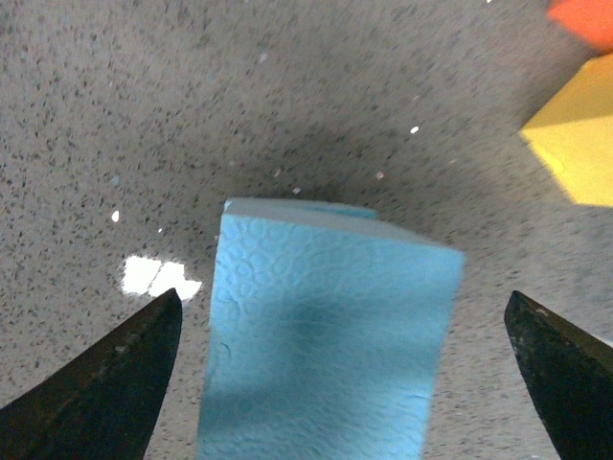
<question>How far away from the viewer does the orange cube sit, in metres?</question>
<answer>Approximately 0.211 m.</answer>
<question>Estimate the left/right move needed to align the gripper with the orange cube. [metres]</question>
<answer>Right 0.147 m.</answer>
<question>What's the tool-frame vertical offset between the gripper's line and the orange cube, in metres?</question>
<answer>Up 0.066 m.</answer>
